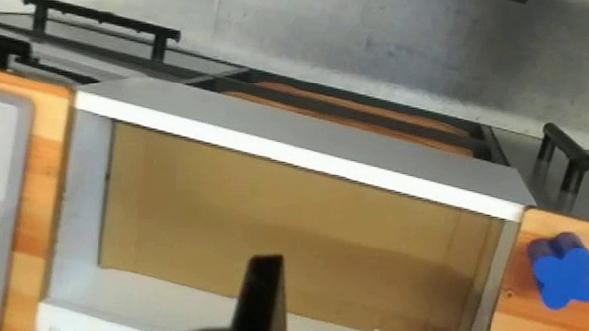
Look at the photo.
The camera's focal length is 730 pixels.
Of pixel (96,198) and pixel (546,47), the more remote from the camera is pixel (546,47).
Of the two, pixel (541,73) and pixel (148,205), the farther is pixel (541,73).
Along the camera's viewing axis, pixel (167,233) is 63.4 cm out.
